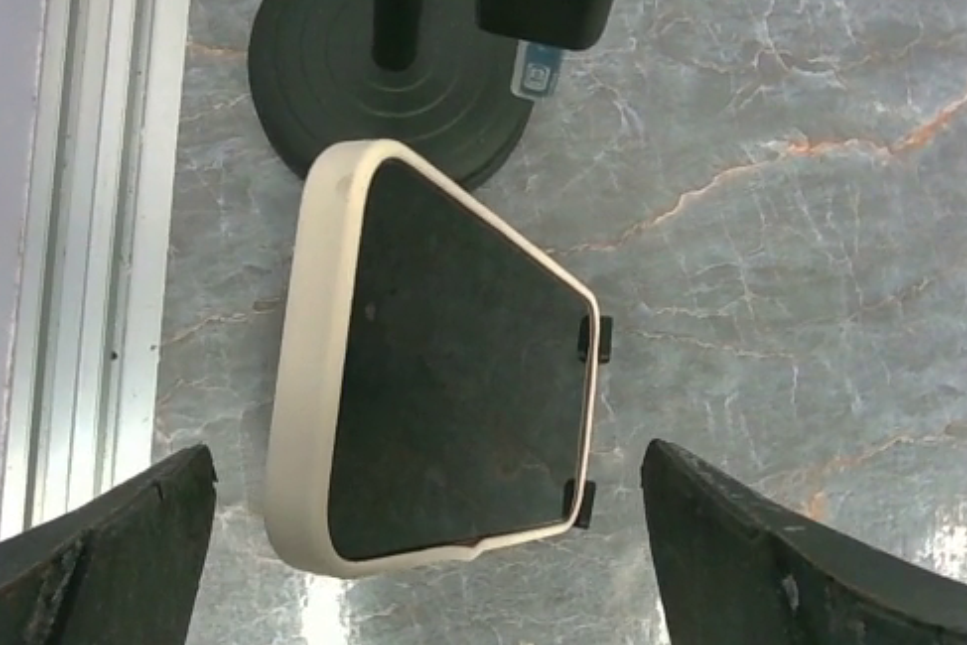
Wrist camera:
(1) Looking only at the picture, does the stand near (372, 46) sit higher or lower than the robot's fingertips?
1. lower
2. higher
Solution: 2
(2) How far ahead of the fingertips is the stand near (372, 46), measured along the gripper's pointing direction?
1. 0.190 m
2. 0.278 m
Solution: 1
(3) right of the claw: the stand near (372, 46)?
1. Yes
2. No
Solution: 2
